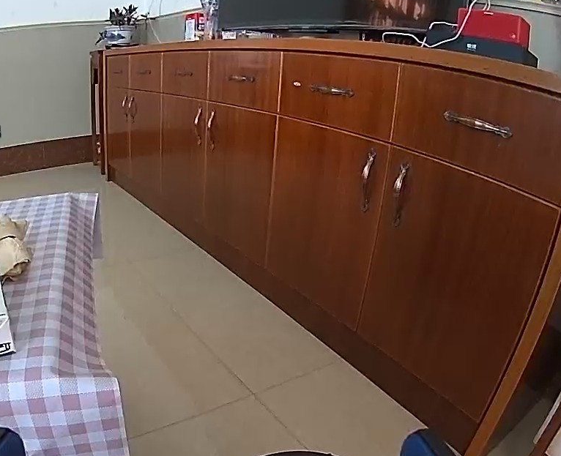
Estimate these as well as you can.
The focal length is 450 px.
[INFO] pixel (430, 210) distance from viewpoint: 34 inches
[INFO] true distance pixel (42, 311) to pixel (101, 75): 91 inches
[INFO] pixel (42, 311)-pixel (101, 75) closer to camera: Pixel (42, 311)
